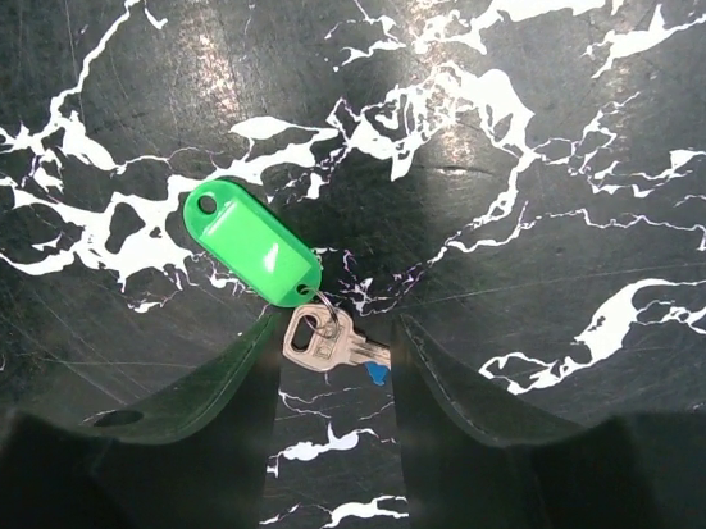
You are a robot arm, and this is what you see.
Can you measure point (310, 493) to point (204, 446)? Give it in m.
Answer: Around 0.146 m, point to point.
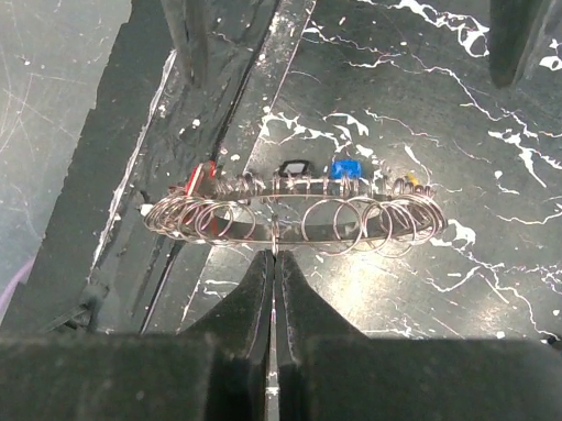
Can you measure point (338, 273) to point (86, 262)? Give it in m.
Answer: Around 0.231 m, point to point.
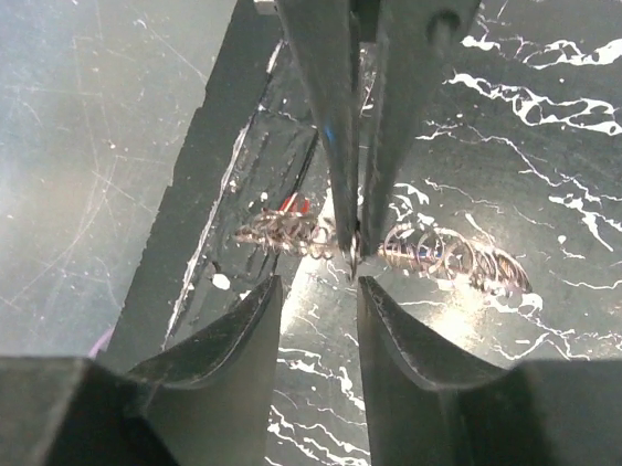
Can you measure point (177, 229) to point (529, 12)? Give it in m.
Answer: Around 0.369 m, point to point.
